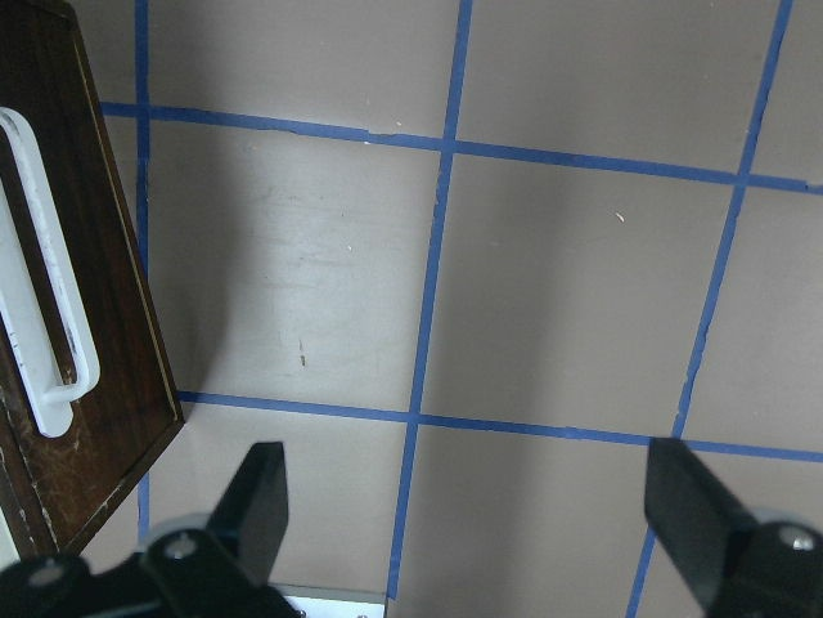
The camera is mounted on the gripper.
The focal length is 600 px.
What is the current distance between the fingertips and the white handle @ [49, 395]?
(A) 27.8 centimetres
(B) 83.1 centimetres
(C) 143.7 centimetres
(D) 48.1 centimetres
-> (A) 27.8 centimetres
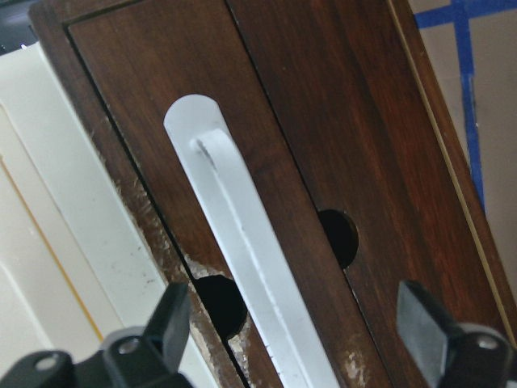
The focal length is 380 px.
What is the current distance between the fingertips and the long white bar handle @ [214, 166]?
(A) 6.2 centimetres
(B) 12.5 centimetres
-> (A) 6.2 centimetres
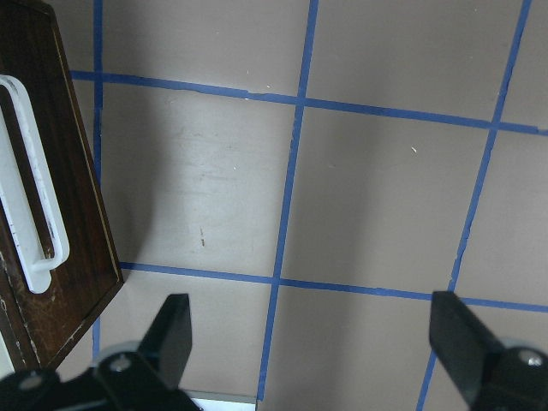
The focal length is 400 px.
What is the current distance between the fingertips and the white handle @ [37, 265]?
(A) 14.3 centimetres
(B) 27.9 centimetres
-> (B) 27.9 centimetres
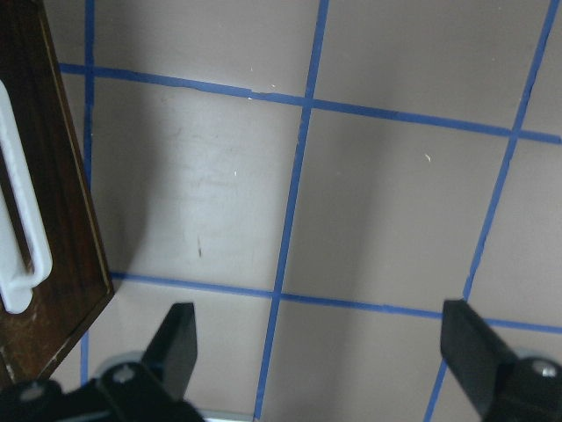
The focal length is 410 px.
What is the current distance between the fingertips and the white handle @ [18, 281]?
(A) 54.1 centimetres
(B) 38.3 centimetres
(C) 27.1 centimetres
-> (C) 27.1 centimetres
